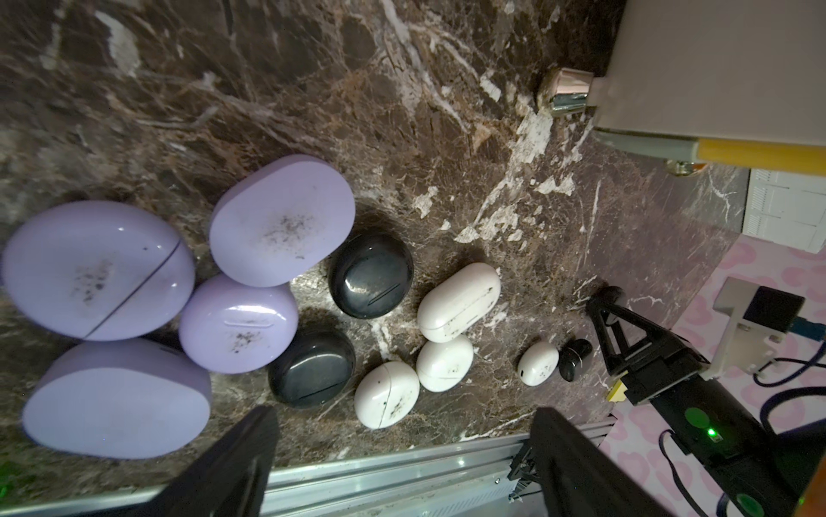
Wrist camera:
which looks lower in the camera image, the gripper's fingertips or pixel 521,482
In the camera image, pixel 521,482 appears lower than the gripper's fingertips.

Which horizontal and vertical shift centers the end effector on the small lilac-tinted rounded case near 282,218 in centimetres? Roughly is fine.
5 cm left and 5 cm up, then it's aligned.

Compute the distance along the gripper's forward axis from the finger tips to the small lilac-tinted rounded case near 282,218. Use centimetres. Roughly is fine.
4 cm ahead.

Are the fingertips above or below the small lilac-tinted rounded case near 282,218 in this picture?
In the picture, the fingertips are below the small lilac-tinted rounded case near 282,218.

